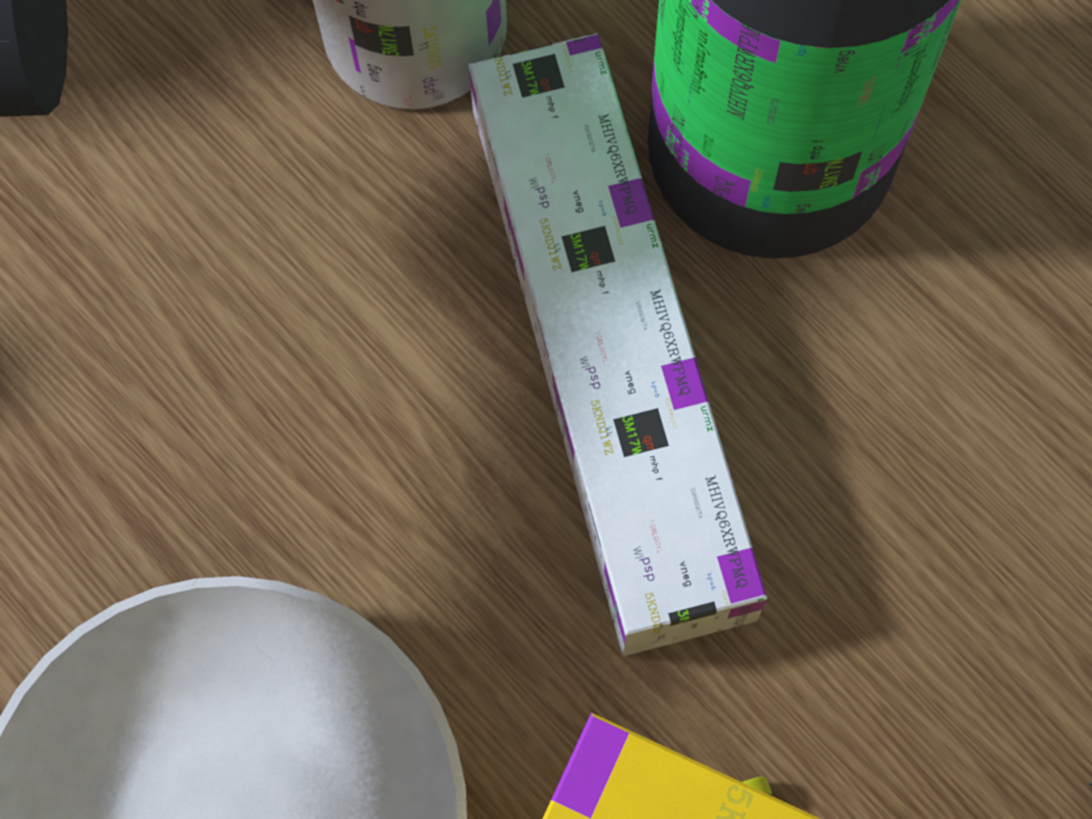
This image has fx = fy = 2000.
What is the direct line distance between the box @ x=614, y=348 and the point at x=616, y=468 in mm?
40 millimetres.

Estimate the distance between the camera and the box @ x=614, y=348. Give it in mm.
641 millimetres.

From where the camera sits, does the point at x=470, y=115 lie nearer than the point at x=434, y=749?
No.

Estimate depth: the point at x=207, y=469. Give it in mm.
670 millimetres.

